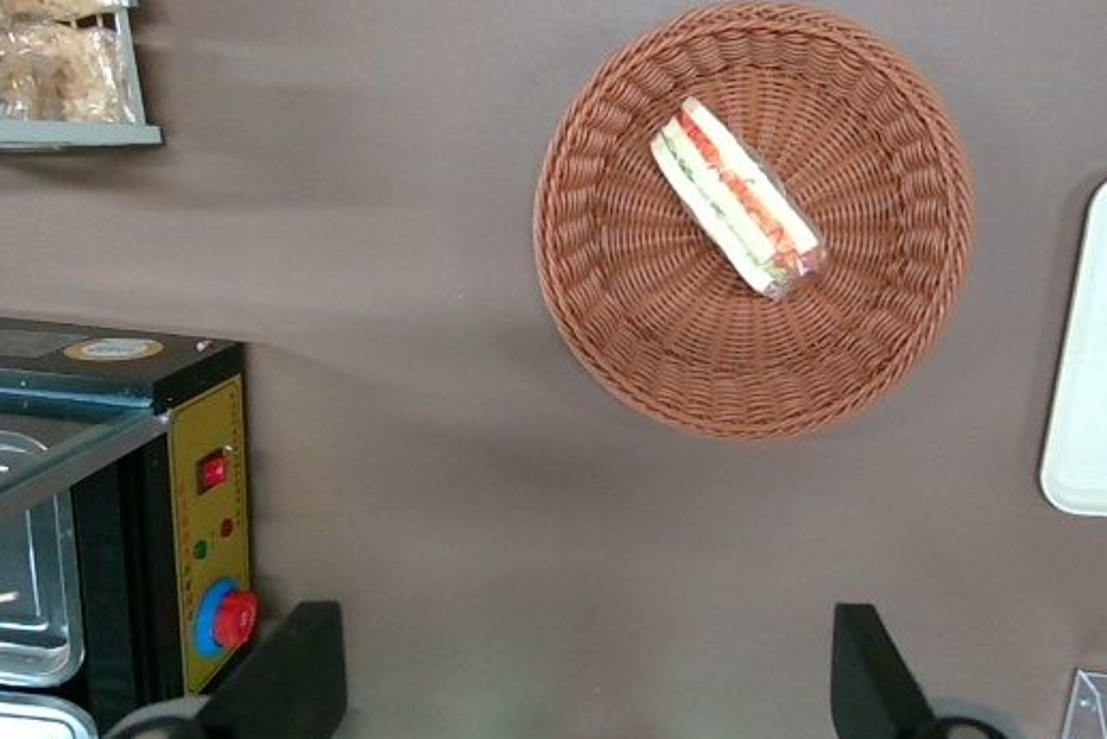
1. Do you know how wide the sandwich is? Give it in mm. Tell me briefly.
51 mm, roughly.
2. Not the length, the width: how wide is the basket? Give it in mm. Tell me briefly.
Around 291 mm, I'd say.
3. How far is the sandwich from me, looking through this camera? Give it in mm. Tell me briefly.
Looks like 509 mm.
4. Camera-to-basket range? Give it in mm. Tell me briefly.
It's roughly 610 mm from the lens.
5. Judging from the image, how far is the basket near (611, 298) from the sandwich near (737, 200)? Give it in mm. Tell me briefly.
About 141 mm apart.
